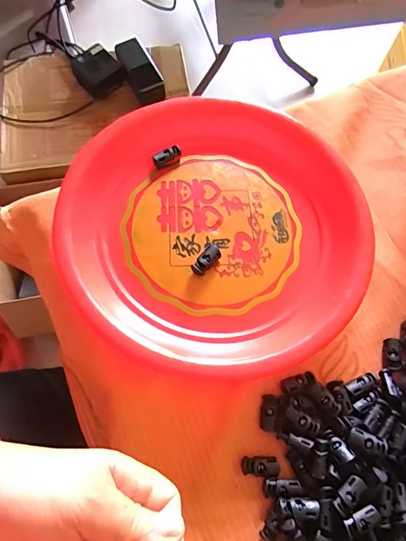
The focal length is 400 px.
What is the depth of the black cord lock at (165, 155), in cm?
37.7
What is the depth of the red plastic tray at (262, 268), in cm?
34.7
